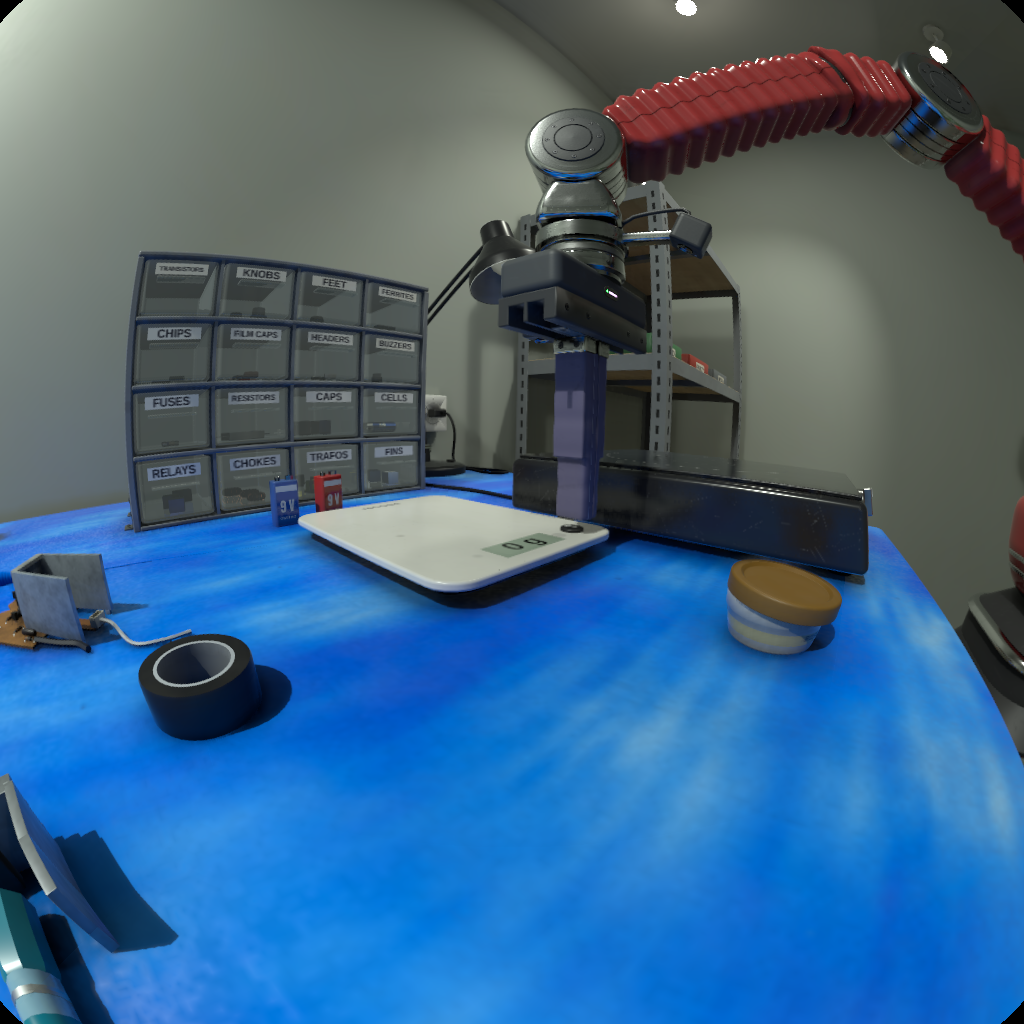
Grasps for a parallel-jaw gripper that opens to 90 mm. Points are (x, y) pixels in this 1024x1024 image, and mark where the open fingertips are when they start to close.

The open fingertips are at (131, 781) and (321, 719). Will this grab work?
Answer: No

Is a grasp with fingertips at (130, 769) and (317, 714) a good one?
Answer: No

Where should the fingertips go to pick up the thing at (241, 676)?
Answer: [[125, 716], [283, 671]]

